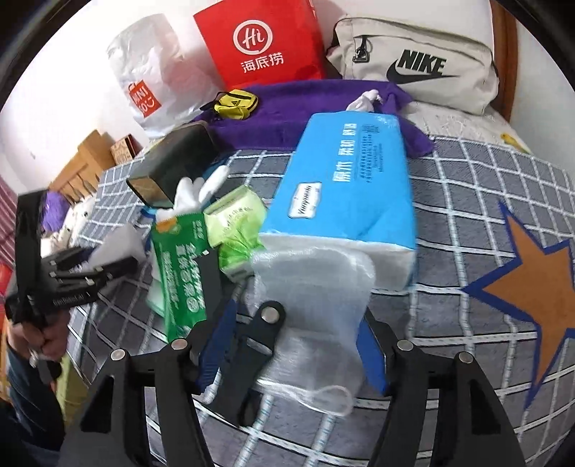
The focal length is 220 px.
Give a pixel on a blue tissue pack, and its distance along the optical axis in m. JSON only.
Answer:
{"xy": [345, 180], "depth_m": 0.126}

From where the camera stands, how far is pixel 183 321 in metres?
0.15

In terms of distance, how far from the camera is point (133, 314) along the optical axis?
0.18m

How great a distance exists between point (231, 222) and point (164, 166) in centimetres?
13.5

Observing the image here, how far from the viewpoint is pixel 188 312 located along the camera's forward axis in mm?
151

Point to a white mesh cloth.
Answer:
(313,305)

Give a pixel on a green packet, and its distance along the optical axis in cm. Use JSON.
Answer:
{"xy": [180, 273], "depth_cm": 16.2}

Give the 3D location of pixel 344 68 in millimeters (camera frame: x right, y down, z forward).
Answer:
(105, -355, 332)

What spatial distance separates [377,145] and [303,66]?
0.35 metres

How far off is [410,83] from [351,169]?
1.059 feet

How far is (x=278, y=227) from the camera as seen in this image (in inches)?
4.81

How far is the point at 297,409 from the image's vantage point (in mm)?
110

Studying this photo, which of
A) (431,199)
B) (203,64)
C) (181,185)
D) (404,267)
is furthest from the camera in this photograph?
(203,64)

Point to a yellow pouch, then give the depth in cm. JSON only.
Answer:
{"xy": [235, 102], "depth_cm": 36.7}

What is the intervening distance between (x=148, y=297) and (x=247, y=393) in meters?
0.12

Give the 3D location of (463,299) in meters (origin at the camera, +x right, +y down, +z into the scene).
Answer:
(0.117, 0.038, 0.115)

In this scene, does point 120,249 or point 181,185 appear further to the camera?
point 181,185

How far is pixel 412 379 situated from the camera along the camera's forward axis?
0.05 meters

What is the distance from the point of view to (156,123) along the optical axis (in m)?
0.42

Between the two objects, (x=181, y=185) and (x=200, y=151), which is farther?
(x=200, y=151)

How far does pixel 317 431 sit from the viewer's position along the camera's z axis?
0.10m
